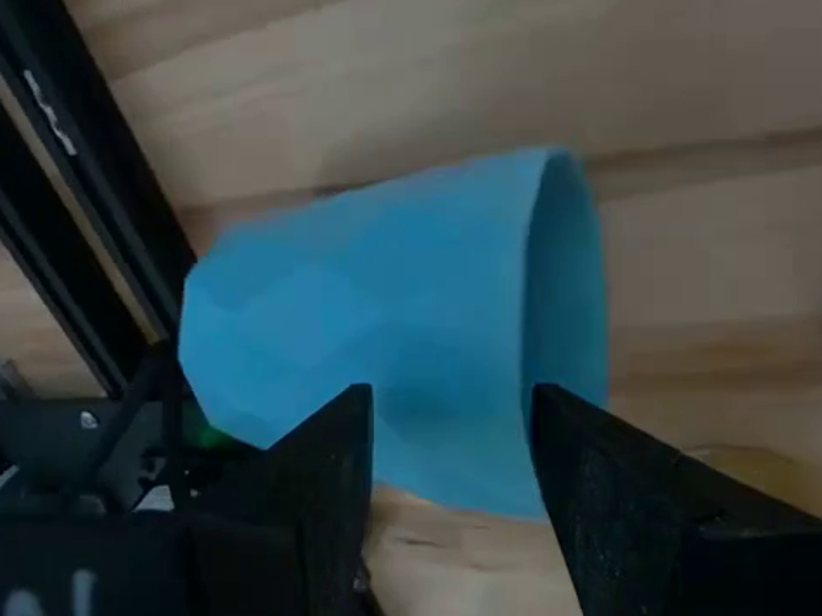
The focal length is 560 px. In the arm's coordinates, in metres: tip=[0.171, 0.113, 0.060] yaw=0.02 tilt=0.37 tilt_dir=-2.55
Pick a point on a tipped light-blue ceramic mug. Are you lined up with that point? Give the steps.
Tipped light-blue ceramic mug: pixel (405, 329)
Going straight down, the gripper lands at: (460, 414)
Error right in the image: about -0.014 m
Error up in the image: about 0.013 m
Image right, in the arm's axes = (cos(yaw), sin(yaw)) = (cos(0.02), sin(0.02)) = (1.000, 0.020)
Image up, in the arm's axes = (-sin(yaw), cos(yaw)) = (-0.020, 1.000)
Move = error right * image right + error up * image up = -0.014 * (1.000, 0.020) + 0.013 * (-0.020, 1.000) = (-0.014, 0.013) m
Goal = tip + move = (0.171, 0.113) + (-0.014, 0.013) = (0.157, 0.126) m
Length of the move = sqrt((-0.014)^2 + 0.013^2) = 0.019 m
Lined up (within 0.02 m)? 0.019 < 0.02, so yes
